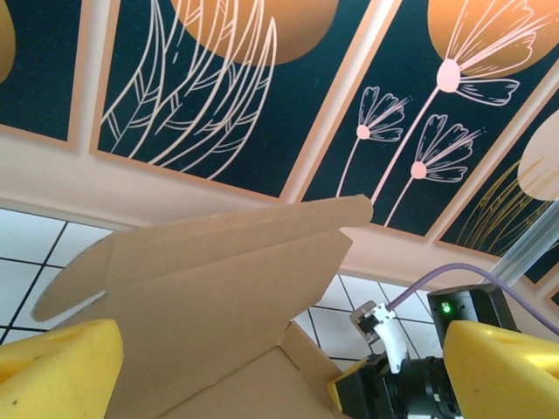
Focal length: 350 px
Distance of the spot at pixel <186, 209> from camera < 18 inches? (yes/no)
No.
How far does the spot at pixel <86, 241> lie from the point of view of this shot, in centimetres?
About 51.9 centimetres.
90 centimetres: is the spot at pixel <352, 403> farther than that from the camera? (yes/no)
No.
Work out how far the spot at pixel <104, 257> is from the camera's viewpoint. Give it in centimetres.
About 17.2 centimetres.
